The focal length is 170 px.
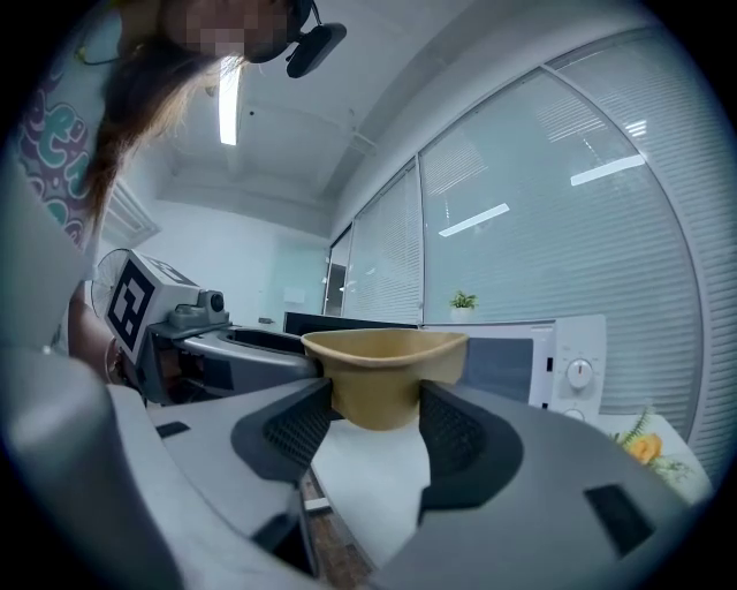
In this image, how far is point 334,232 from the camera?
2.527 meters

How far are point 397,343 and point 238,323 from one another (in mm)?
2590

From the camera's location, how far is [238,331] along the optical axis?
15.2 cm

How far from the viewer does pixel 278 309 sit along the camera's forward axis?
2.261 m

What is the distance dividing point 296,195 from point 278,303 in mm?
1805

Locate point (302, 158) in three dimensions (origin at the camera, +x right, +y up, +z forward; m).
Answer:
(-1.008, 2.013, 2.044)

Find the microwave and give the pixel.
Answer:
[554,370]

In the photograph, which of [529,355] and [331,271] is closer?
[529,355]

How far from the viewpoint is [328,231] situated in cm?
273.5

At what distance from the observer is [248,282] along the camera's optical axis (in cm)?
210.5

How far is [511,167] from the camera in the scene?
510 millimetres

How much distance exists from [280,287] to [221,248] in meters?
1.043

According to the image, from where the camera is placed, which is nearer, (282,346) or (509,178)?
(282,346)

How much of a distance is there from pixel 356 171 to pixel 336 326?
264.5cm

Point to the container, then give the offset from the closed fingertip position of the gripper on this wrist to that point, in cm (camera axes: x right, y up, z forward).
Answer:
[386, 367], offset (1.5, 1.6, -1.9)

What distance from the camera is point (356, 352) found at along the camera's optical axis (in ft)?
0.539

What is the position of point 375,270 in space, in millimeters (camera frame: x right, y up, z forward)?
(35, 206, 1342)

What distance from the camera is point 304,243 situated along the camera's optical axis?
252.3 centimetres

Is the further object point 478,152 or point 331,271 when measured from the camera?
point 331,271
